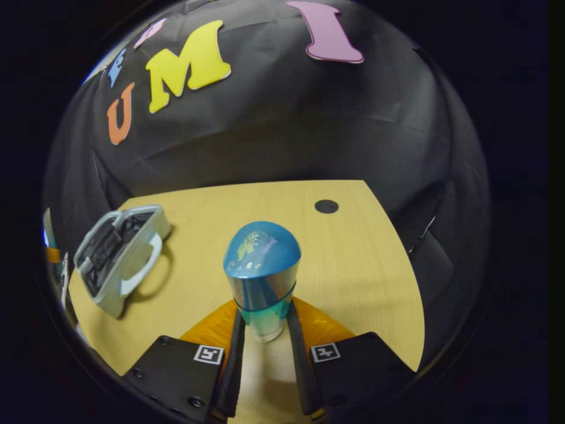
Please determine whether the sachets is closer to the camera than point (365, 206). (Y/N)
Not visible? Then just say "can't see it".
can't see it
What is the distance between the camera and point (156, 332)?
18.6 centimetres
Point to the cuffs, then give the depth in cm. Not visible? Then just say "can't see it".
can't see it
Give a pixel on a bottle, and its distance along the optical axis in cm. Not visible? Then just say "can't see it".
(262, 271), 7.8 centimetres
how far away is the suitcase from the camera in this shot
Not visible? Then just say "can't see it".
22.8 centimetres
